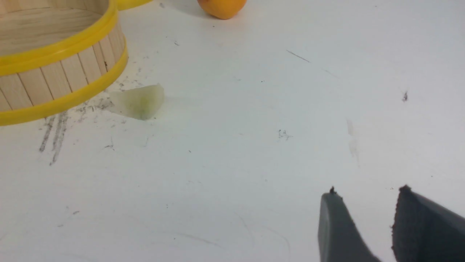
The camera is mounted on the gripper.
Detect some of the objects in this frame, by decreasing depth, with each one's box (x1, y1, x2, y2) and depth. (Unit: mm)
yellow object: [0, 47, 128, 126], 345 mm
pale green fruit slice: [110, 84, 164, 120], 328 mm
round wooden basket: [0, 0, 128, 125], 310 mm
yellow object: [0, 0, 118, 76], 295 mm

